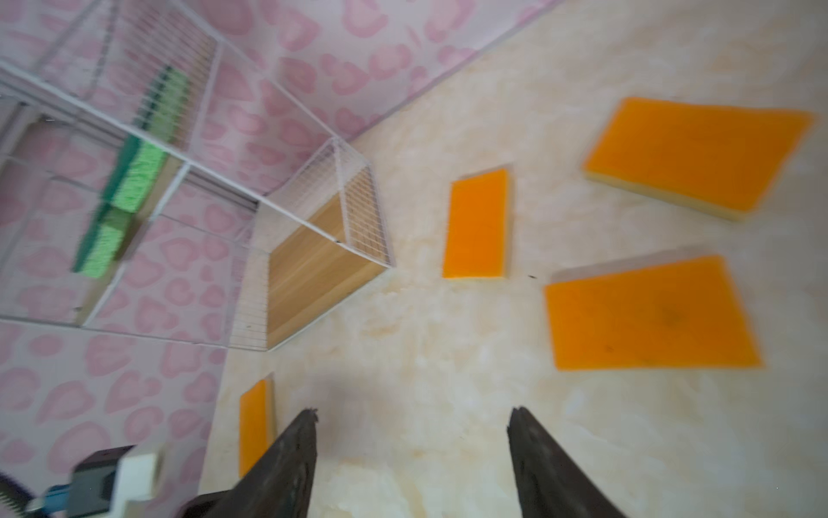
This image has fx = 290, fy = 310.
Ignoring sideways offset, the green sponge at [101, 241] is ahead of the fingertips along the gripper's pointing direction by 16 cm.
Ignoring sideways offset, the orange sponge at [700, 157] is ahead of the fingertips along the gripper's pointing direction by 16 cm.
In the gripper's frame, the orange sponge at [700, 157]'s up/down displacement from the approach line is 5 cm up.
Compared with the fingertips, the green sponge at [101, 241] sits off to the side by 25 cm to the left.
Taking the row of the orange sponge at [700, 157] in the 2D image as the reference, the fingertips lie below it.
